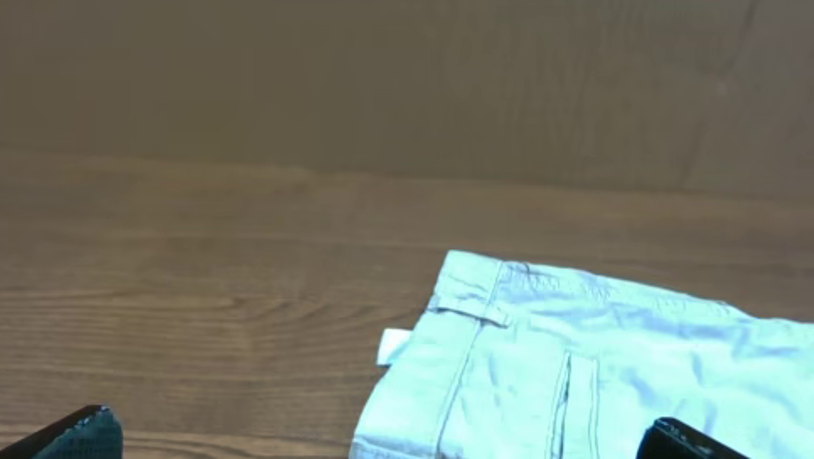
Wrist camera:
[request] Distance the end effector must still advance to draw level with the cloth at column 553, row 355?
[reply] ~7.5 in
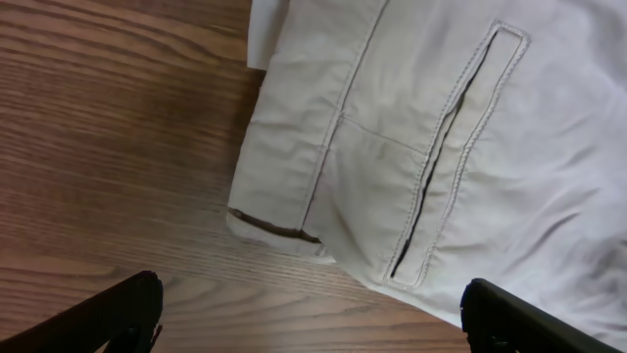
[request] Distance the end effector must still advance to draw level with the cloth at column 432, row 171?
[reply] ~3.0 in
